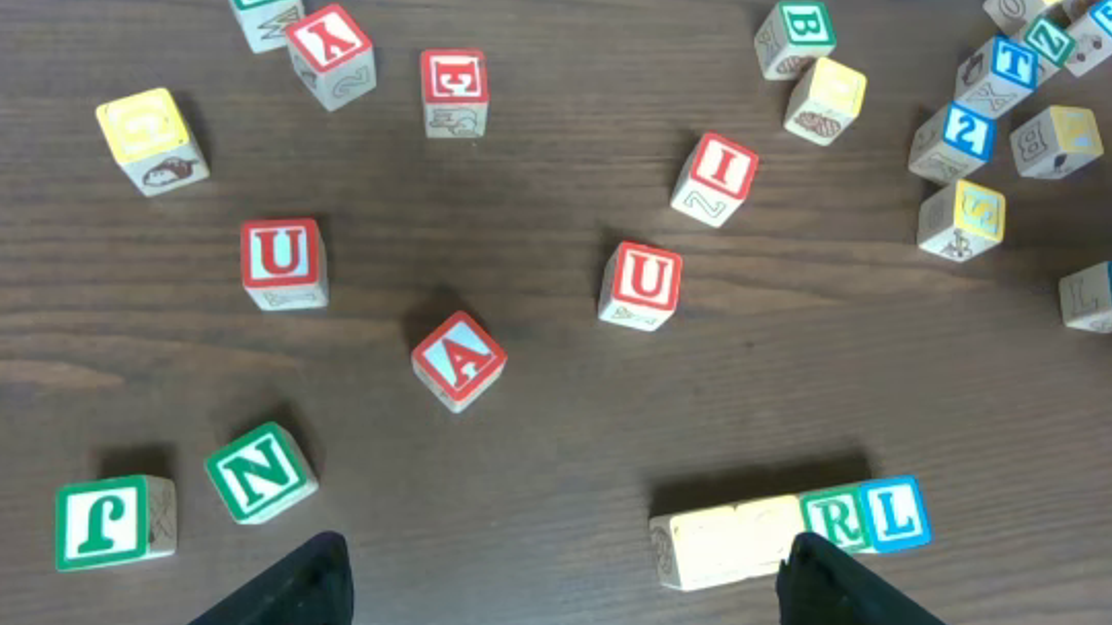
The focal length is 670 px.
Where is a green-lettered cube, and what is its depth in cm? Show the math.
Location: (116, 512)
Opposite edges: (108, 479), (120, 563)
Span in pixels = √((120 - 108)² + (563 - 479)²) = 85 px
Actual span ≈ 3.0 cm
Distance from the camera = focal length · actual span / span in pixels = 670 · 3.0 / 85 = 23.6 cm
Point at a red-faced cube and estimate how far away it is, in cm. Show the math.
Location: (284, 264)
Opposite edges: (284, 221), (284, 309)
Span in pixels = 309 - 221 = 88 px
Actual span ≈ 3.9 cm
Distance from the camera = focal length · actual span / span in pixels = 670 · 3.9 / 88 = 29.7 cm
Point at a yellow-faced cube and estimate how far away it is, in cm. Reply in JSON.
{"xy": [829, 95], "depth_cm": 35.7}
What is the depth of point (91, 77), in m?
0.317
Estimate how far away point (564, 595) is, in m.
0.292
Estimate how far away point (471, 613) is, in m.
0.283
